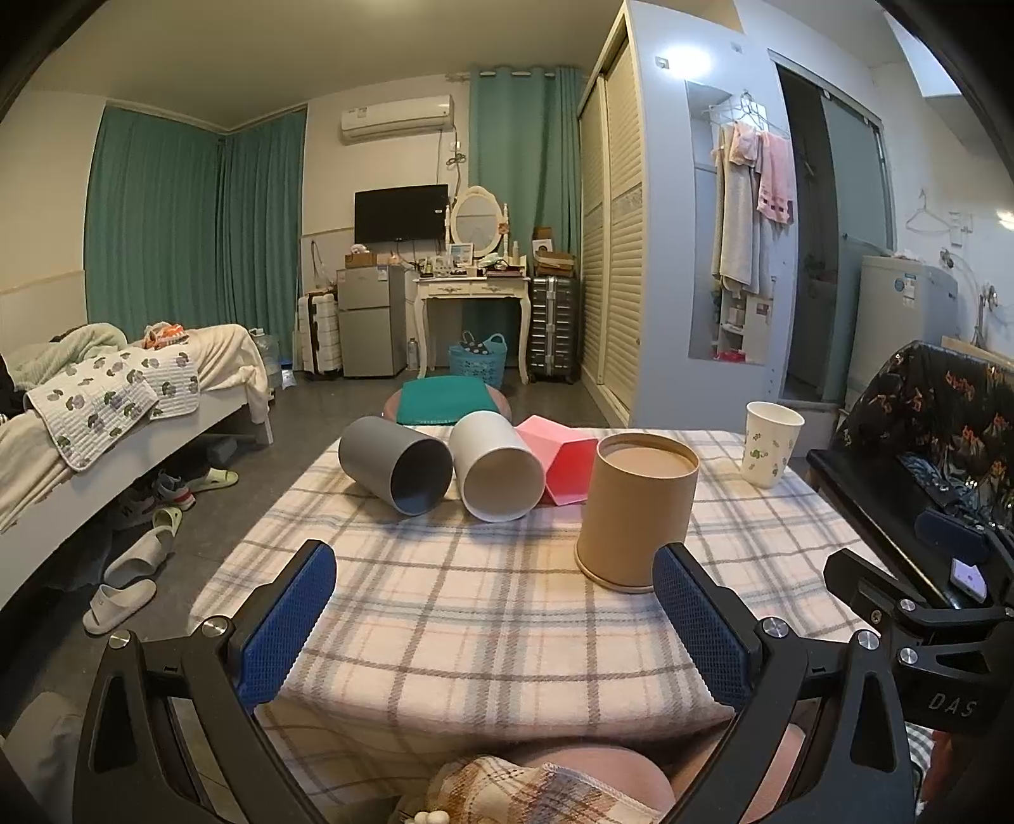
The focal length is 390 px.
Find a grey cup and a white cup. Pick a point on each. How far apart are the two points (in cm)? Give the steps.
Grey cup: pixel (371, 444), depth ≈ 33.3 cm
White cup: pixel (772, 427), depth ≈ 32.8 cm
Difference across the image ≈ 39.7 cm
Depth difference = 33.3 - 32.8 = 0.5 cm
Distance = √(difference across the image² + depth difference²) = √(39.7² + 0.5²) = 39.7 cm
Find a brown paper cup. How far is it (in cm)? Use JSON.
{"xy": [642, 476], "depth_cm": 21.9}
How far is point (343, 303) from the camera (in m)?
2.509
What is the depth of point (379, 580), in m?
0.258
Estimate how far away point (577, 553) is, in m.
0.282
